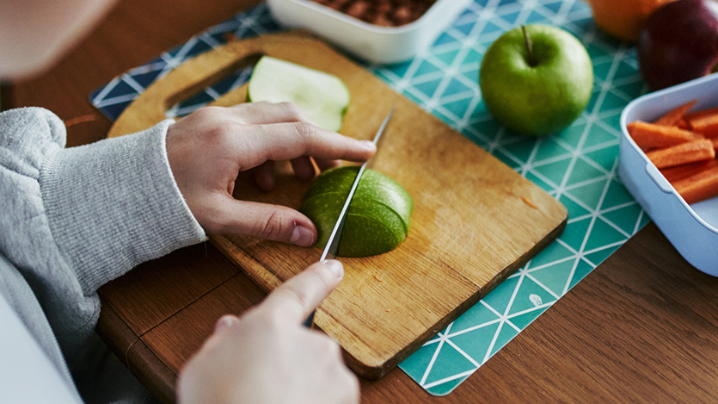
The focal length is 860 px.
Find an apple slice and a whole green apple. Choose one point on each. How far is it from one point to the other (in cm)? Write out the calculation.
Apple slice: pixel (363, 213), depth: about 48.9 cm
Whole green apple: pixel (536, 78), depth: about 55.0 cm
Offset across the image: about 13.6 cm
Depth offset = 55.0 - 48.9 = 6.1 cm
Total distance = sqrt(offset across the image^2 + depth offset^2) = sqrt(13.6^2 + 6.1^2) = 14.9 cm
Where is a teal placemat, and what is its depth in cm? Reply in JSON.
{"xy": [463, 108], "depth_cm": 61.0}
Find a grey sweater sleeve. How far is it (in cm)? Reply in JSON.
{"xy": [68, 210], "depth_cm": 45.3}
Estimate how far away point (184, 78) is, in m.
0.61
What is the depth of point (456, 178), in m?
0.54
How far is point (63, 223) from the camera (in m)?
0.45
